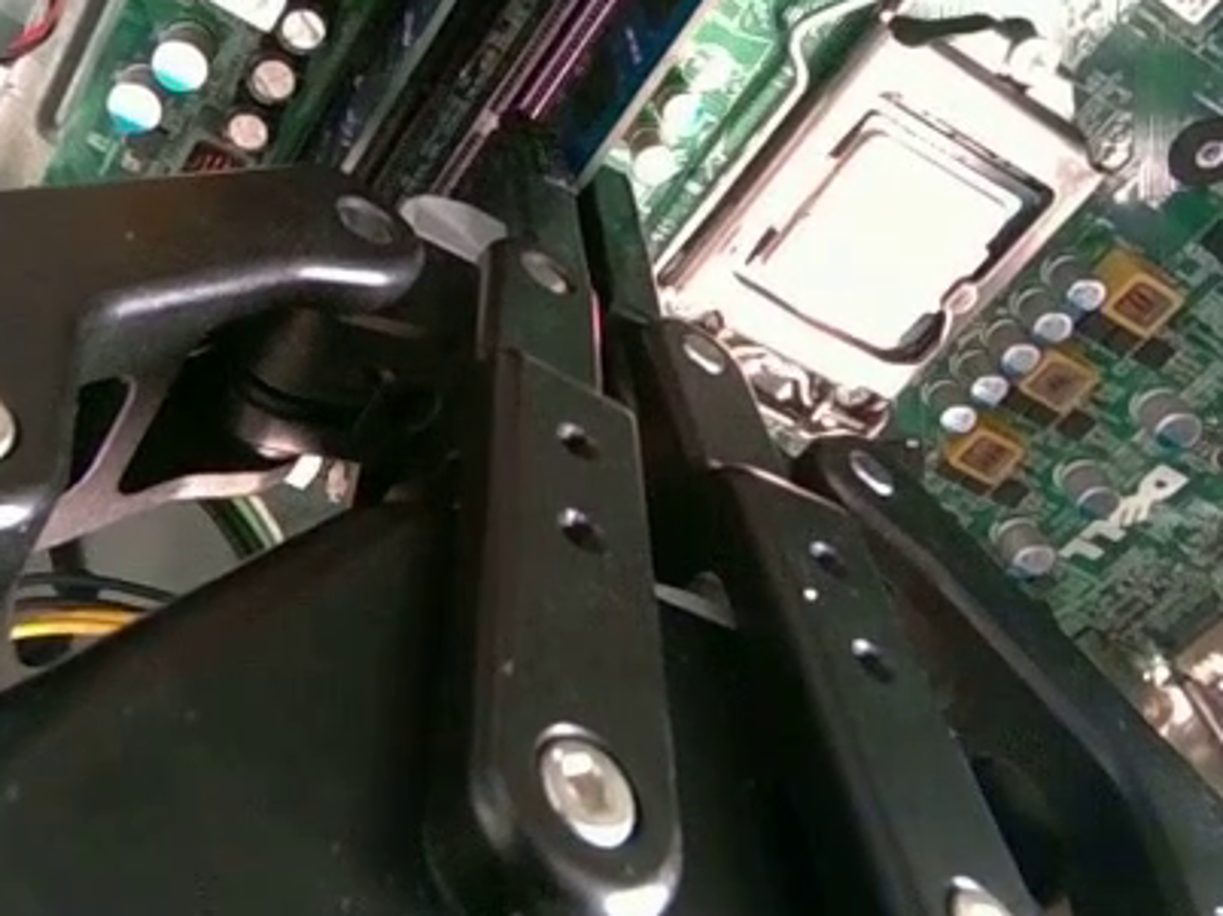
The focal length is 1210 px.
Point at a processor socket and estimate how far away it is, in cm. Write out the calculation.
Location: (892, 205)
Edges: (759, 342), (1012, 83)
Size in pixels = √((1012 - 759)² + (342 - 83)²) = 362 px
Actual size ≈ 5.5 cm
Depth = focal length · actual size / size in pixels = 1210 · 5.5 / 362 = 18.4 cm
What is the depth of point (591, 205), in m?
0.158
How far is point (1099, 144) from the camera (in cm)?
18.5
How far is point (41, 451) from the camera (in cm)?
7.4
